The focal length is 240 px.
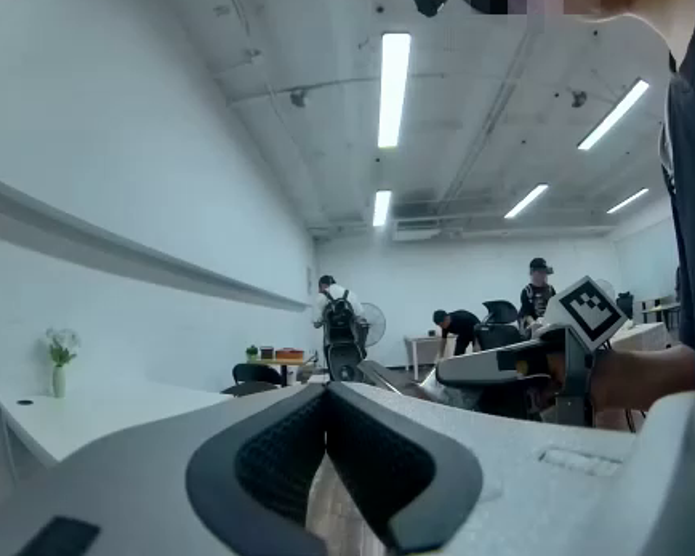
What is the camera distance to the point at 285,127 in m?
2.170

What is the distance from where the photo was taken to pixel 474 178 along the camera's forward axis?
373.3 centimetres

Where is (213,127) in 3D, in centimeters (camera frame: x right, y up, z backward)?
(-108.4, 123.2, -159.4)

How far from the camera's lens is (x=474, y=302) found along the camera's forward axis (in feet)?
15.405

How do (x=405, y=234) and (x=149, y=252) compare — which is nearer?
(x=149, y=252)

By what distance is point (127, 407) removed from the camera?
631 millimetres

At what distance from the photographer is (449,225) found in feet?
15.230

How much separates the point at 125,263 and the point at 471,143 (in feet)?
13.088

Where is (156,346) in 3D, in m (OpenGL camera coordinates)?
(-1.140, -0.436, -1.191)

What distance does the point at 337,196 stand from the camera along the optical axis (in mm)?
3849

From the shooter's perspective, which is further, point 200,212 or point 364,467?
point 200,212

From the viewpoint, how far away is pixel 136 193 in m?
0.932

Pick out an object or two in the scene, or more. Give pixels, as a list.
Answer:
- white rectangular table [98, 420]

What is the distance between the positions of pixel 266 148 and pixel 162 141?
1.648 metres

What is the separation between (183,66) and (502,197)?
211.26 inches

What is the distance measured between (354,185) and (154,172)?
300.3cm

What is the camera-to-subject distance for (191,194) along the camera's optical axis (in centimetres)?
137.5

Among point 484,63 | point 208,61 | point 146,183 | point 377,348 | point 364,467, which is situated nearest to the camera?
point 364,467
